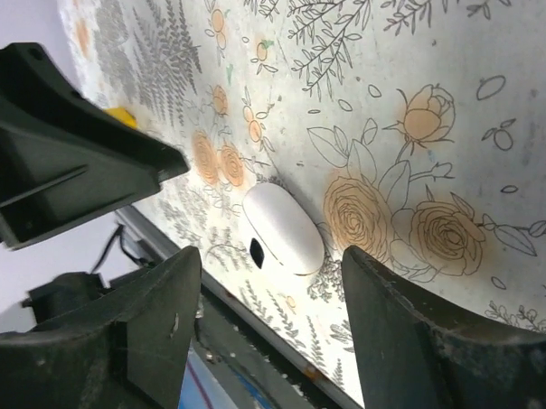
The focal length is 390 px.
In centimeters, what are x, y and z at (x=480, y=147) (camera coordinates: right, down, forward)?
(5.7, -1.6, 10.8)

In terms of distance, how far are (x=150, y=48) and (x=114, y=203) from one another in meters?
0.166

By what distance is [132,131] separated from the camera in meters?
0.210

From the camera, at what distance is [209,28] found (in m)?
0.214

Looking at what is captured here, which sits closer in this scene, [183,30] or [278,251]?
[278,251]

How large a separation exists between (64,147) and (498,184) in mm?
177

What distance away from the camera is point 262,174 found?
0.706ft

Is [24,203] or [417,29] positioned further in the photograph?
[24,203]

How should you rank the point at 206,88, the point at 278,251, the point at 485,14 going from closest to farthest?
1. the point at 485,14
2. the point at 278,251
3. the point at 206,88

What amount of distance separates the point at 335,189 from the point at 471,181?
2.43 inches

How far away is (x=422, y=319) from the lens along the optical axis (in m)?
0.078

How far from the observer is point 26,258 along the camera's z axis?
27.09 inches

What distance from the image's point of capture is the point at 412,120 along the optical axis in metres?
0.123

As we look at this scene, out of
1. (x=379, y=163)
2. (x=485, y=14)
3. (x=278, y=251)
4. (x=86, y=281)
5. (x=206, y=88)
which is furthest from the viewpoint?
(x=86, y=281)

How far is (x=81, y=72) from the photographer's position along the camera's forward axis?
58.9cm

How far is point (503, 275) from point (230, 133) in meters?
0.164

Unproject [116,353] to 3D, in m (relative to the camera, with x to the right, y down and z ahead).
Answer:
(-0.029, 0.027, 0.071)

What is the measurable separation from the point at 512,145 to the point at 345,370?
149mm

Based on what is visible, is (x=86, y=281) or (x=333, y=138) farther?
(x=86, y=281)

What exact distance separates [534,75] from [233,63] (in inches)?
5.79

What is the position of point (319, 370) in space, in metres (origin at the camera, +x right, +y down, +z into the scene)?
(0.028, 0.102, 0.239)

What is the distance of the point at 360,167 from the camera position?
0.491 feet

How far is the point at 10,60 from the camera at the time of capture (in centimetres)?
21.2
